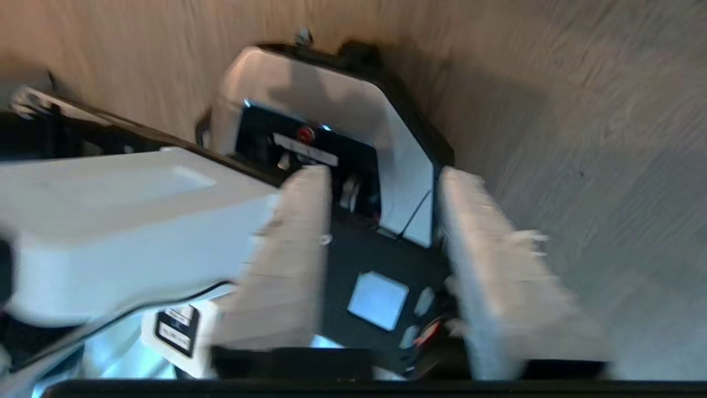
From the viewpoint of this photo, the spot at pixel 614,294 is 751 millimetres away.
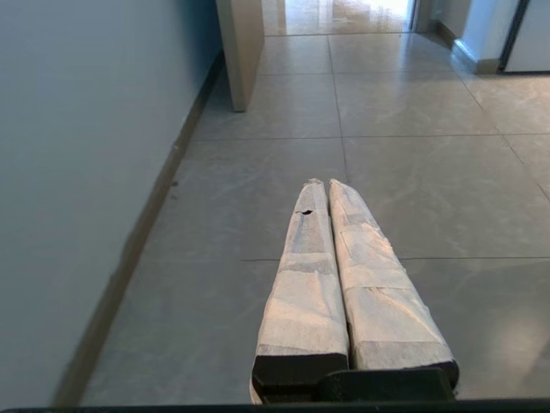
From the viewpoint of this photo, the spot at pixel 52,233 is 698 millimetres away.
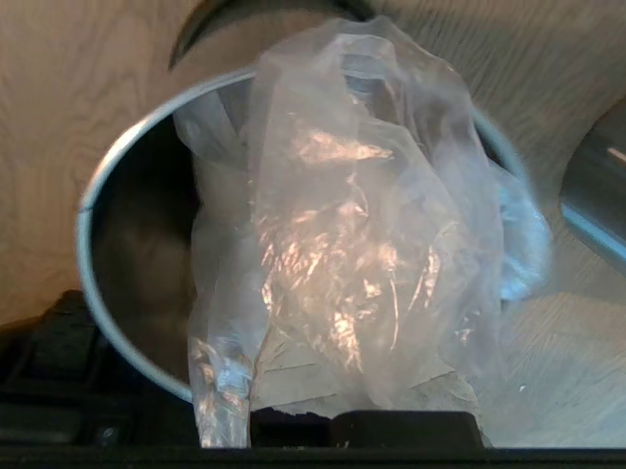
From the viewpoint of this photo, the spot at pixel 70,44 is 382 millimetres away.
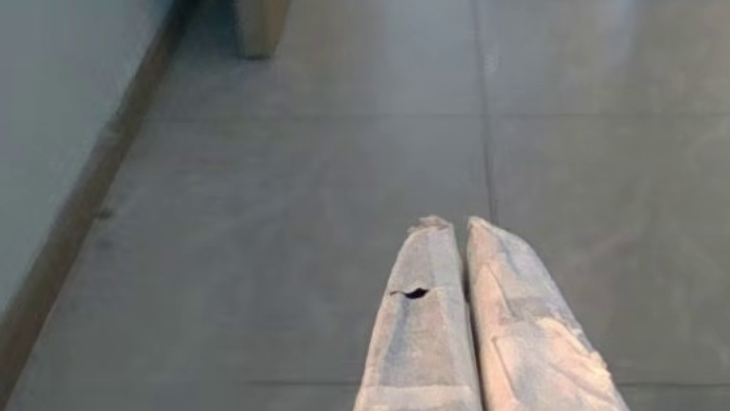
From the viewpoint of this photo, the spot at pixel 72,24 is 1242 millimetres away.
